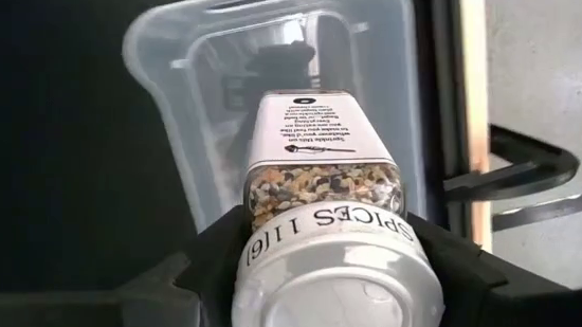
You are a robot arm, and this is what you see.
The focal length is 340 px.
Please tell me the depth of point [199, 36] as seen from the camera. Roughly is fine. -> That's 23 centimeters.
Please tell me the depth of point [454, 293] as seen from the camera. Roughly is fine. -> That's 7 centimeters.
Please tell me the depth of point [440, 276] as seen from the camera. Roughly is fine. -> That's 7 centimeters.
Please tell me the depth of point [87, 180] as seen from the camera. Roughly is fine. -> That's 26 centimeters.
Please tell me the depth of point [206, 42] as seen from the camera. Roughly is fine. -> That's 23 centimeters.
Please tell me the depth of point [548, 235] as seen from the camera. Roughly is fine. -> That's 108 centimeters.
